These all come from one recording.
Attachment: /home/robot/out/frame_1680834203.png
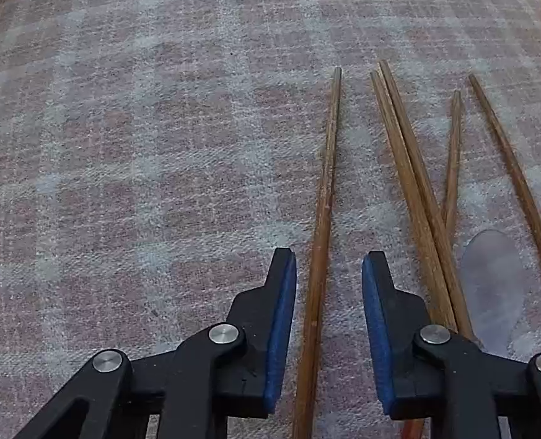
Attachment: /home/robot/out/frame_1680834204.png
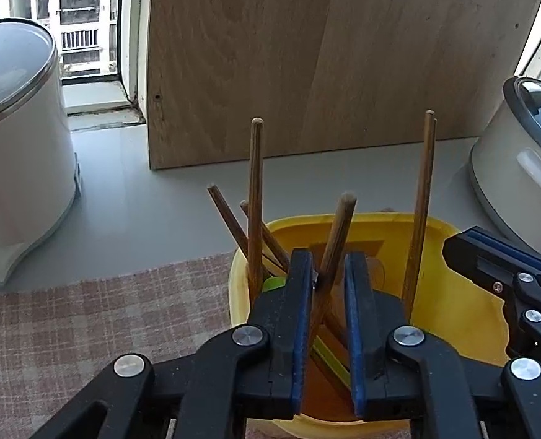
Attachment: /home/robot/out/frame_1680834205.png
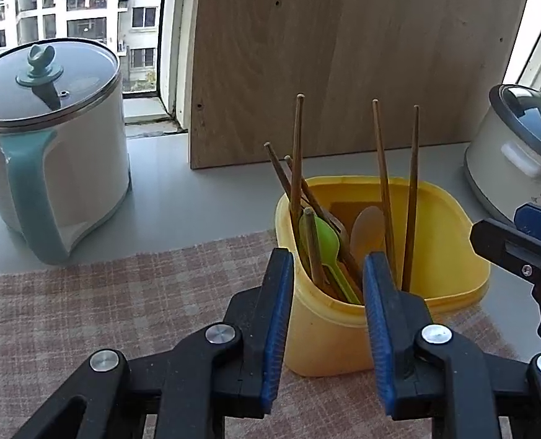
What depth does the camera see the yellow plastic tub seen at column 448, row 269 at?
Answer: 27.9 centimetres
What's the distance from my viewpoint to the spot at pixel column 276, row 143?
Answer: 49.0 centimetres
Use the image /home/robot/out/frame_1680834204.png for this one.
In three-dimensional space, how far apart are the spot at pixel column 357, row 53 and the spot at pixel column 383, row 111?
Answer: 9.9 centimetres
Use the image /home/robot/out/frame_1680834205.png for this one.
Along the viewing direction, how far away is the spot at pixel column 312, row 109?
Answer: 47.4 centimetres
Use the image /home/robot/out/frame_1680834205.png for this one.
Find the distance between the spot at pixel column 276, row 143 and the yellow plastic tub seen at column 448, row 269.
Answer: 28.7 centimetres
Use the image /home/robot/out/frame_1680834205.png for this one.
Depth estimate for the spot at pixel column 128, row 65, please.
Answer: 48.2 centimetres
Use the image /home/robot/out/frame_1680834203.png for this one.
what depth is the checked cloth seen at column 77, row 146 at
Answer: 16.3 centimetres
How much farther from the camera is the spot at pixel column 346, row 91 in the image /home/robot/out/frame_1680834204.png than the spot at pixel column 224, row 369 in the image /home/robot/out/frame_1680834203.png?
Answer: 33.4 centimetres
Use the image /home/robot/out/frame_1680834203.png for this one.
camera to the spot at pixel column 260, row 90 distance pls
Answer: 17.7 centimetres
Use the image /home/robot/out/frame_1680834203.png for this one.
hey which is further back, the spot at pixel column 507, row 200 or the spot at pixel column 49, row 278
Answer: The spot at pixel column 507, row 200
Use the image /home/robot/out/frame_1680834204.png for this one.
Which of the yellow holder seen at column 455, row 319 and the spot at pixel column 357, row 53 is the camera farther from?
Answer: The spot at pixel column 357, row 53
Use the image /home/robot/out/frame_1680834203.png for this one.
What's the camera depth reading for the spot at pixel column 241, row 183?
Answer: 16.1 centimetres
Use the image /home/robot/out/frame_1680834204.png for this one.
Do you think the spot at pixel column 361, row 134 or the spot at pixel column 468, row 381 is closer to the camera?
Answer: The spot at pixel column 468, row 381
